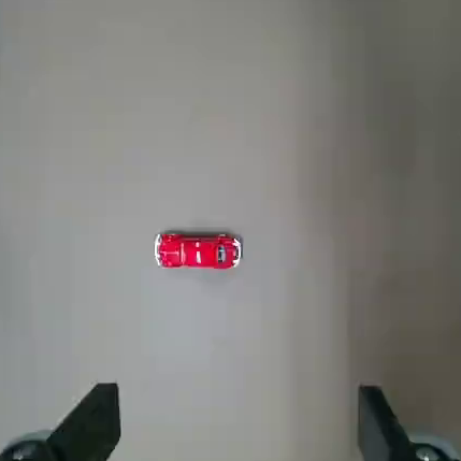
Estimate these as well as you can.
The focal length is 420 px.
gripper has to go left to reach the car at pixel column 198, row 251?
Yes
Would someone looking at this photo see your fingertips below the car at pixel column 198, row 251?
Yes.
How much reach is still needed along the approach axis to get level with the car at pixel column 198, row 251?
Roughly 41 centimeters ahead of the tips.
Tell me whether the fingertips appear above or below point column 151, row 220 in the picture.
In the picture, the fingertips are below point column 151, row 220.
